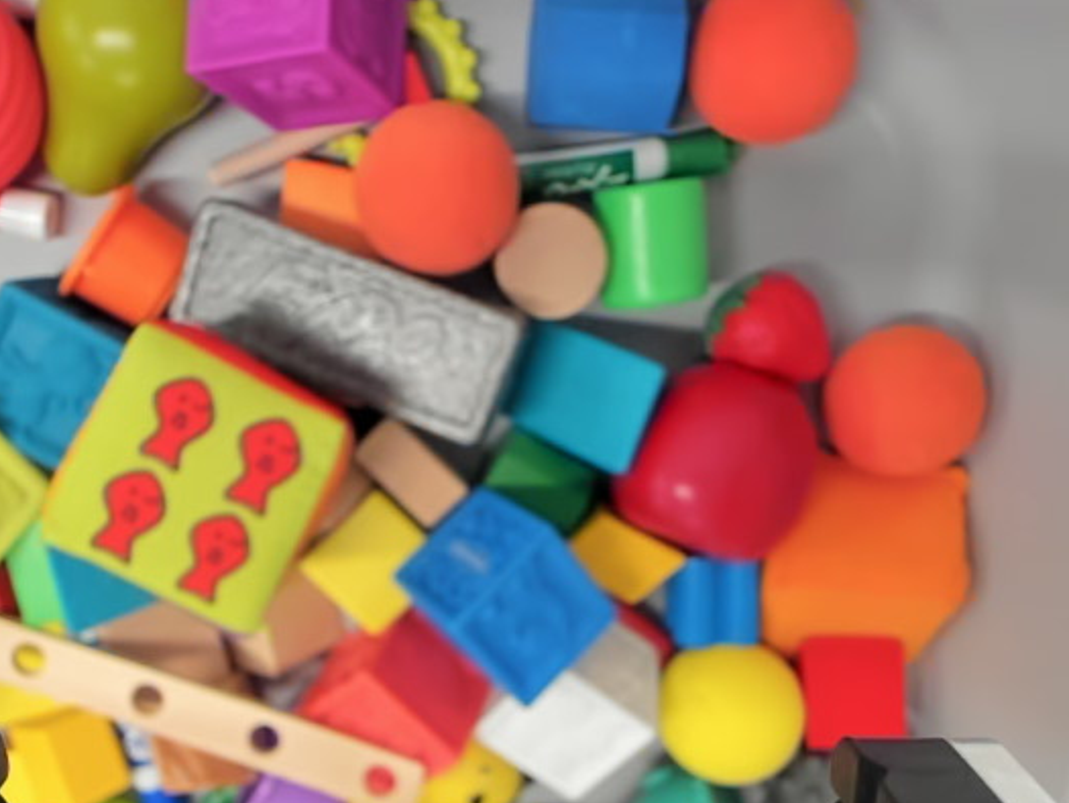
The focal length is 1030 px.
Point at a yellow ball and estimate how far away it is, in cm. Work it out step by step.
Position in the image: (732, 712)
Endpoints: (660, 716), (805, 716)
Apparent size = 805 - 660 = 145 px
True size ≈ 6.1 cm
Distance from the camera = focal length · true size / apparent size = 1030 · 6.1 / 145 = 43.3 cm
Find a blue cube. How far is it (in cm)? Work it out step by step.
Position in the image: (497, 579)
Endpoints: (441, 524), (576, 659)
Apparent size = √((576 - 441)² + (659 - 524)²) = 191 px
True size ≈ 7.5 cm
Distance from the camera = focal length · true size / apparent size = 1030 · 7.5 / 191 = 40.4 cm
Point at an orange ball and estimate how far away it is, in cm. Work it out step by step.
Position in the image: (438, 190)
Endpoints: (437, 100), (437, 274)
Apparent size = 274 - 100 = 174 px
True size ≈ 5.8 cm
Distance from the camera = focal length · true size / apparent size = 1030 · 5.8 / 174 = 34.3 cm
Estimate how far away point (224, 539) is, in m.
0.334
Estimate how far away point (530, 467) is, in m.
0.416
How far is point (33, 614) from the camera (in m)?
0.419
